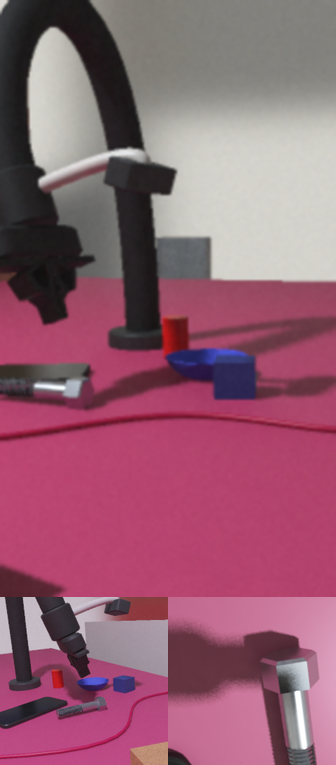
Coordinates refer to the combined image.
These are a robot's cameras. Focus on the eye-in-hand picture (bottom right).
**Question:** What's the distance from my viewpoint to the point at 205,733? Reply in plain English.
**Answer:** Measured from the camera, the point at 205,733 is 201 mm away.

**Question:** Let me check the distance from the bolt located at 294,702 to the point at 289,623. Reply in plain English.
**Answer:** Going straight from the bolt located at 294,702 to the point at 289,623 covers 41 mm.

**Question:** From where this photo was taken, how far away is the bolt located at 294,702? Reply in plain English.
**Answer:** The bolt located at 294,702 is at a depth of 174 mm.

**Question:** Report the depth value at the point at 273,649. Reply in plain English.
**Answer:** Along the camera's viewing axis, the point at 273,649 is 186 mm out.

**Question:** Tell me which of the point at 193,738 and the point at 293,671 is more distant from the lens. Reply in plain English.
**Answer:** As for the point at 193,738 and the point at 293,671, the farther away is the point at 193,738.

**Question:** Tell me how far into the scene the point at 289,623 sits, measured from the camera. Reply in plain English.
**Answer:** The distance from the camera to the point at 289,623 is 182 mm.

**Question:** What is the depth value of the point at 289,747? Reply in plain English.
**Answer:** The depth of the point at 289,747 is 186 mm.

